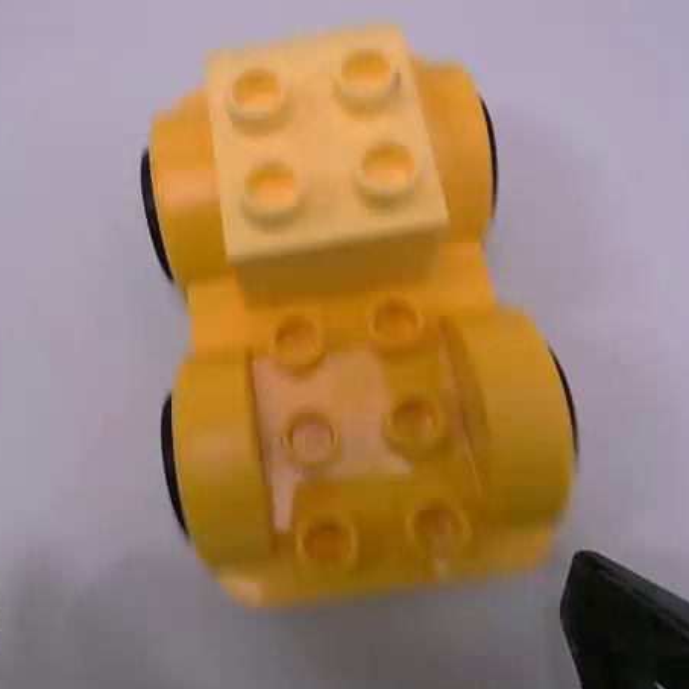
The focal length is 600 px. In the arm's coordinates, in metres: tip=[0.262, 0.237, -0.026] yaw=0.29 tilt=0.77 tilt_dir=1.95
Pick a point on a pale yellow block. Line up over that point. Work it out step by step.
Pale yellow block: at (330, 167)
Where the gripper would land: (274, 589)
Offset right in the image ≈ 0.011 m
Offset up in the image ≈ 0.059 m
Image right, in the arm's axes = (cos(yaw), sin(yaw)) = (cos(0.29), sin(0.29)) = (0.958, 0.286)
Image up, in the arm's axes = (-sin(yaw), cos(yaw)) = (-0.286, 0.958)
Move = offset right × image right + offset up × image up = 0.011 × (0.958, 0.286) + 0.059 × (-0.286, 0.958) = (-0.006, 0.060) m
New position = tip + move = (0.262, 0.237) + (-0.006, 0.060) = (0.256, 0.297) m
Distance to move = √((-0.006)² + 0.060²) = 0.060 m
Lined up before moving (within 0.02 m)? 0.060 ≥ 0.02, so no
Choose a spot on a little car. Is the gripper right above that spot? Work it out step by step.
Little car: at (340, 327)
Where the gripper would land: (274, 589)
Offset right in the image ≈ 0.012 m
Offset up in the image ≈ 0.041 m
Image right, in the arm's axes = (cos(yaw), sin(yaw)) = (cos(0.29), sin(0.29)) = (0.958, 0.286)
Image up, in the arm's axes = (-sin(yaw), cos(yaw)) = (-0.286, 0.958)
Move = offset right × image right + offset up × image up = 0.012 × (0.958, 0.286) + 0.041 × (-0.286, 0.958) = (0.000, 0.043) m
New position = tip + move = (0.262, 0.237) + (0.000, 0.043) = (0.262, 0.280) m
Distance to move = √(0.000² + 0.043²) = 0.043 m
Lined up (within 0.02 m)? 0.043 ≥ 0.02, so no
